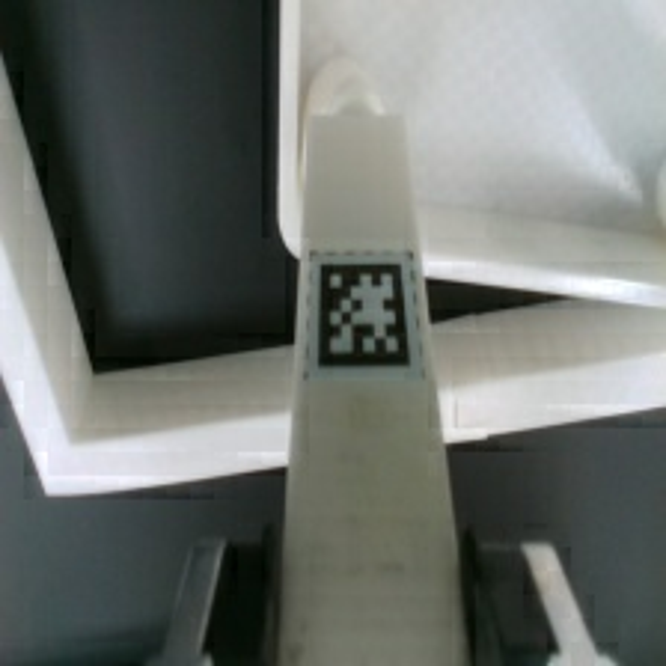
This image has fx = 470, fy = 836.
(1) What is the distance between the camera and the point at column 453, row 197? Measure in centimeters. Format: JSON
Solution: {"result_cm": 22.0}
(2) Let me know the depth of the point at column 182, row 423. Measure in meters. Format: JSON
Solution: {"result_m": 0.230}
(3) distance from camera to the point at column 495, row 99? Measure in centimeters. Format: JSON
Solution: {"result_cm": 20.5}
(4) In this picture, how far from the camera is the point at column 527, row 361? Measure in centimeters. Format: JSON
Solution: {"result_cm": 22.9}
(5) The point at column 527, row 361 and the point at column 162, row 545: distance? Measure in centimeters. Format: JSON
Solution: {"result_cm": 22.8}
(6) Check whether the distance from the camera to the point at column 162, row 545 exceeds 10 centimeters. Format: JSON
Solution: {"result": true}
